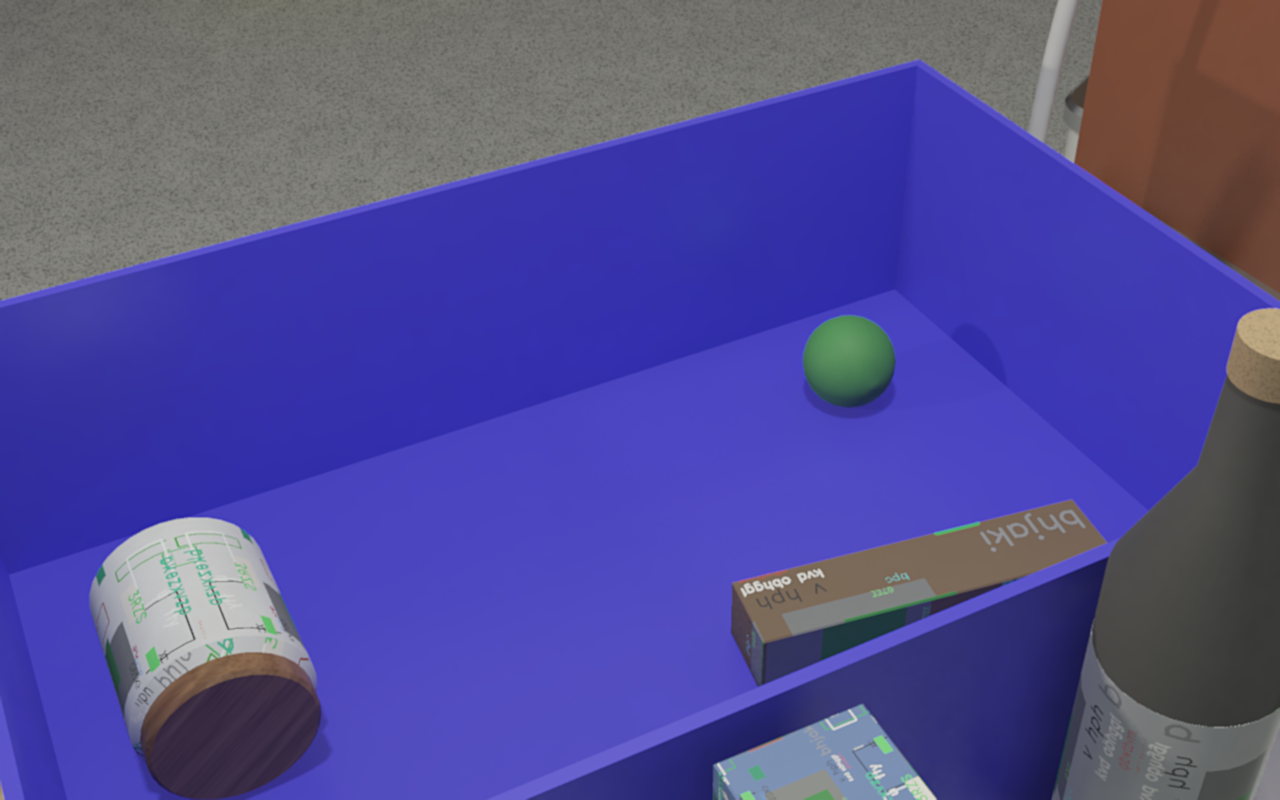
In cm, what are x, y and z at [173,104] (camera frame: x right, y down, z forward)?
(-80.5, -51.0, 265.9)

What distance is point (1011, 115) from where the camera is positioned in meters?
2.568

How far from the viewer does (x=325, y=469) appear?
0.915m

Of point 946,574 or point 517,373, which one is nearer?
point 946,574

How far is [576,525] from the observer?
876 millimetres

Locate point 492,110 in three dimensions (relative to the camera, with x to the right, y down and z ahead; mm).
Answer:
(-251, -492, 2618)

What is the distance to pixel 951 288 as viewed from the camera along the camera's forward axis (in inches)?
39.05

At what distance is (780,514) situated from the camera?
880 millimetres

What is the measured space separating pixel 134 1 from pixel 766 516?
2.517 metres

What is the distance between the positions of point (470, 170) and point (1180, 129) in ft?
5.040

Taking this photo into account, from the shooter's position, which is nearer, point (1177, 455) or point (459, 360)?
point (1177, 455)

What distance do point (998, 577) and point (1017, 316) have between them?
21.3 centimetres

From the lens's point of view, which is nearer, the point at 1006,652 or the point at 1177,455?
the point at 1006,652

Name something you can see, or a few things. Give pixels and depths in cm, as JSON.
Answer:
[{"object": "ball", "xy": [849, 361], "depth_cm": 91.8}]

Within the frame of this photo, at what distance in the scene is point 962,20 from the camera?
286.0 cm

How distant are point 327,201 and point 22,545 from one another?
160.0cm

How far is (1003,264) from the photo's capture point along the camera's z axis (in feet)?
3.059

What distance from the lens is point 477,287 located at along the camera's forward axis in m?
0.892
